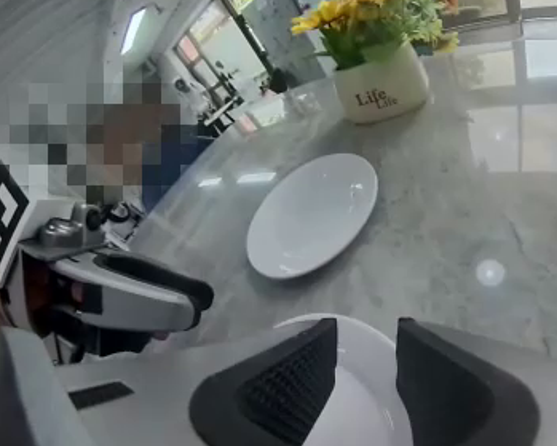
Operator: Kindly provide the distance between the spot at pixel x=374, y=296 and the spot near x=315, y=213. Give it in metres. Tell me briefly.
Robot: It comes to 0.113 metres.
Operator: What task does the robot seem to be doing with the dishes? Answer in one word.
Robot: Stacking
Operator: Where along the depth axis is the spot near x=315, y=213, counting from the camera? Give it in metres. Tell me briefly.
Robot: The camera is 0.242 metres from the spot near x=315, y=213.
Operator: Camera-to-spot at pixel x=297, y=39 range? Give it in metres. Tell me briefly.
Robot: Maybe 2.754 metres.
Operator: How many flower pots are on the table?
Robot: There is one flower pot on the table.
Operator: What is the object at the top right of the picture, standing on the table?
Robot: A white pot of artificial-looking flowers
